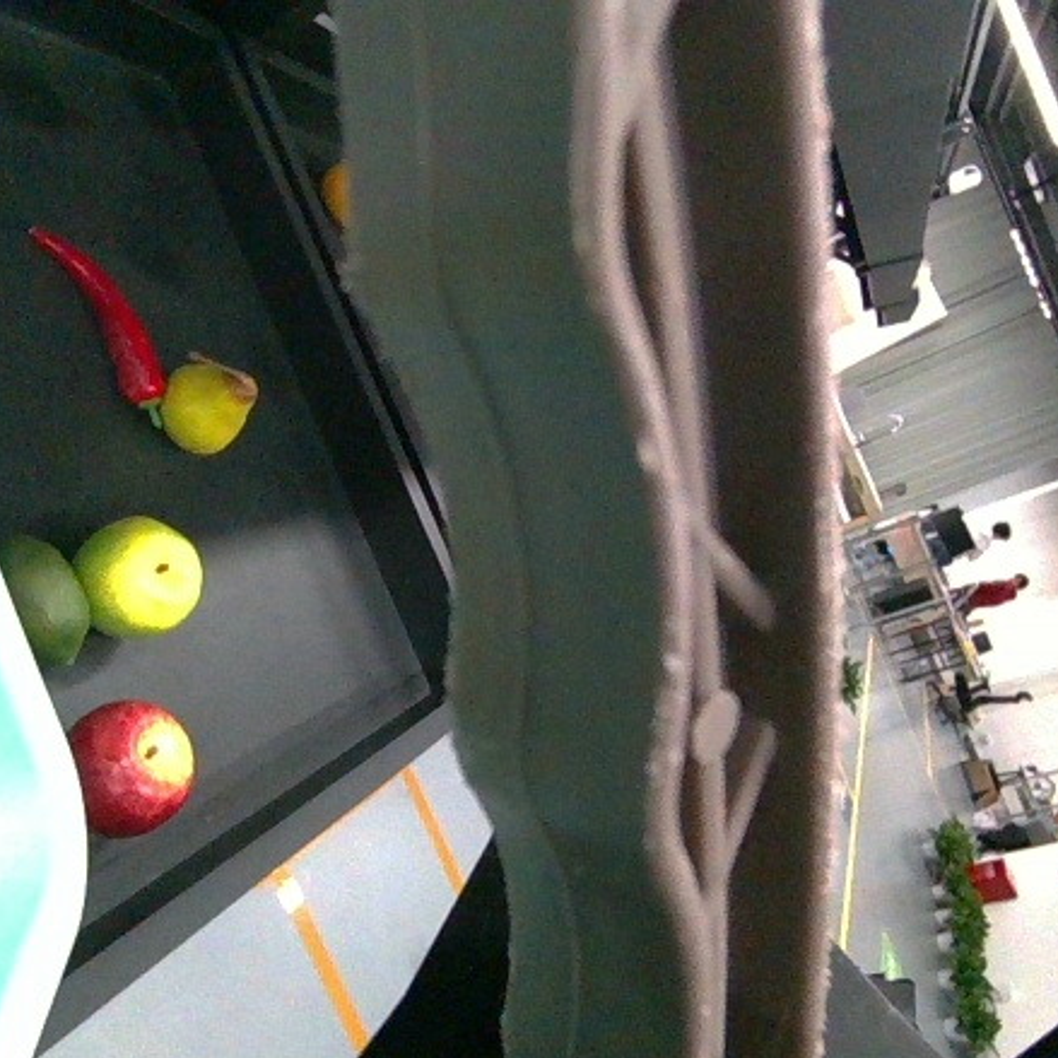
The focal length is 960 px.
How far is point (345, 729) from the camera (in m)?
0.81
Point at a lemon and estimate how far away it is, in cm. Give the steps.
Pixel: (208, 403)
Endpoints: (188, 449), (221, 366)
Span in pixels = √((221 − 188)² + (449 − 366)²) = 89 px
True span ≈ 6.8 cm
Depth = focal length × true span ÷ span in pixels = 960 × 6.8 ÷ 89 = 73.3 cm
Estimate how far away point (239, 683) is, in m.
0.72
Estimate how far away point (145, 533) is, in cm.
61.4
